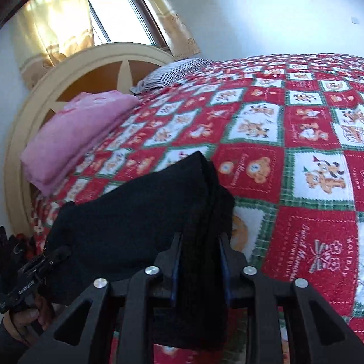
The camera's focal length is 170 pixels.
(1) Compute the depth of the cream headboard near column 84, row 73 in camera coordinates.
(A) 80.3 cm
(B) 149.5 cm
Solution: (A) 80.3 cm
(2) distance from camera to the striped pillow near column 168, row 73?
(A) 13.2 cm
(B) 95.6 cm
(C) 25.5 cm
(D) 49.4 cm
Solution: (B) 95.6 cm
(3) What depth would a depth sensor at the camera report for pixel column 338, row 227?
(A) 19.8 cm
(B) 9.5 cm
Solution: (B) 9.5 cm
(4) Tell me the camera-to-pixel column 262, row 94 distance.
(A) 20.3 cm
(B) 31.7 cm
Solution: (B) 31.7 cm
